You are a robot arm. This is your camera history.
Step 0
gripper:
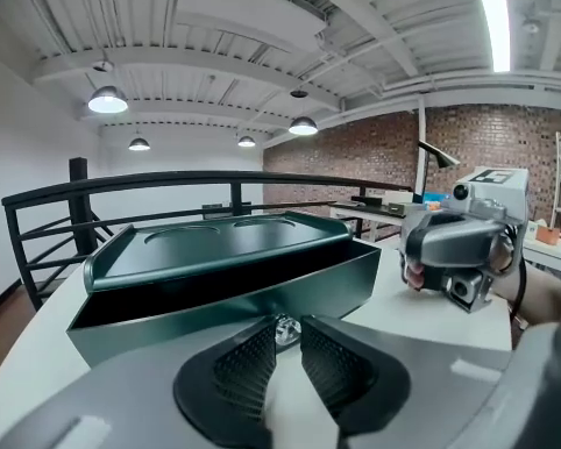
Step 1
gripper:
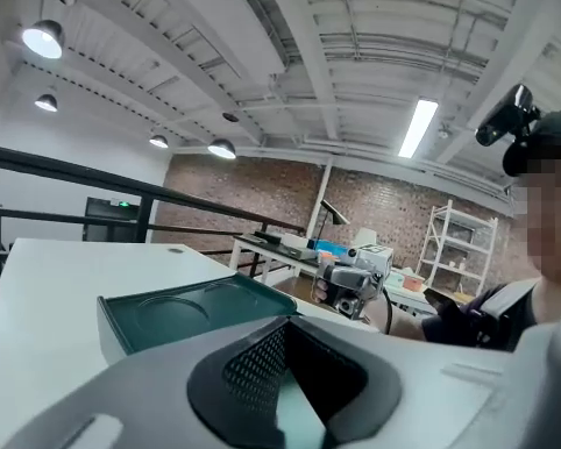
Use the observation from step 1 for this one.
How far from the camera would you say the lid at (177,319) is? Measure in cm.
24.2
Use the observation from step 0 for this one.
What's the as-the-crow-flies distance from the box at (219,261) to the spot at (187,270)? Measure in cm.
2.3
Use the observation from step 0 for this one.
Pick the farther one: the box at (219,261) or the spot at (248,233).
spot at (248,233)
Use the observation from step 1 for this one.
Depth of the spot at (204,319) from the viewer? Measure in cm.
26.8
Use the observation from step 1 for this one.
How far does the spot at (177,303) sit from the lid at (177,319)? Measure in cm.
5.5
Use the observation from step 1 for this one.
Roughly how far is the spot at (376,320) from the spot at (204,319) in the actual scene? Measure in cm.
31.2
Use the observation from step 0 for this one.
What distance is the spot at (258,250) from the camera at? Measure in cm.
14.2
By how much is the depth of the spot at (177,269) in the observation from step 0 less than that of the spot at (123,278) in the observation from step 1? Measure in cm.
18.7
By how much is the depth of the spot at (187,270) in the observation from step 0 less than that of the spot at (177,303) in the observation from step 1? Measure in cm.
18.1
